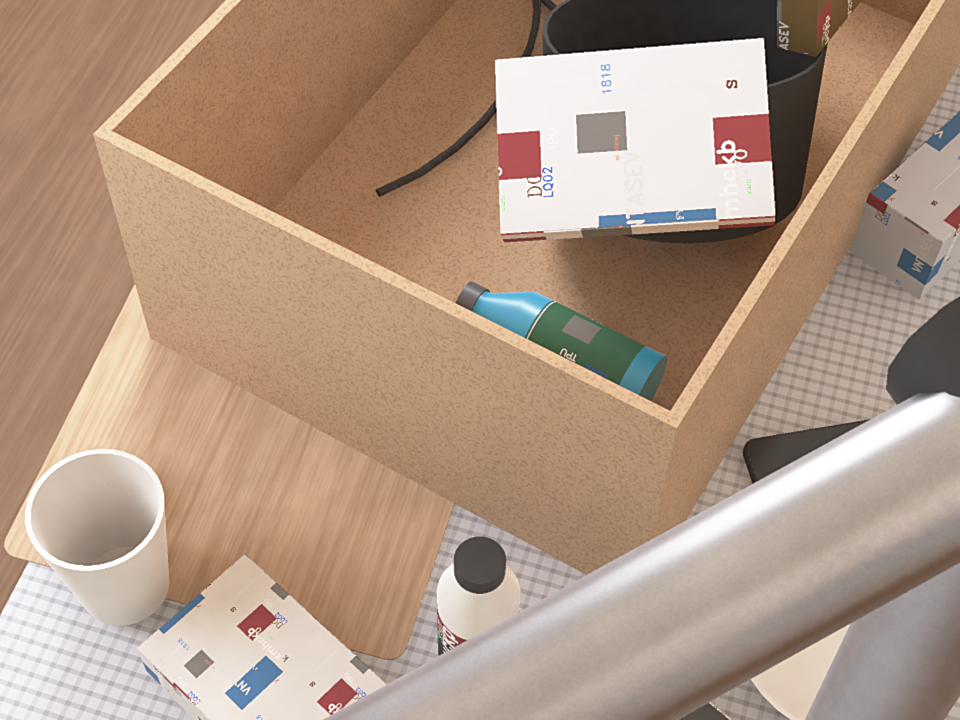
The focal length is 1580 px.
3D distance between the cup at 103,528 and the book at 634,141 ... 43 centimetres
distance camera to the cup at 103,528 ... 103 centimetres
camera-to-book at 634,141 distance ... 101 centimetres
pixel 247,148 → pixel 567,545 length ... 37 centimetres
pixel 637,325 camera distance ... 116 centimetres
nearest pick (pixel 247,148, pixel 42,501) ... pixel 42,501
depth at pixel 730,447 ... 110 centimetres
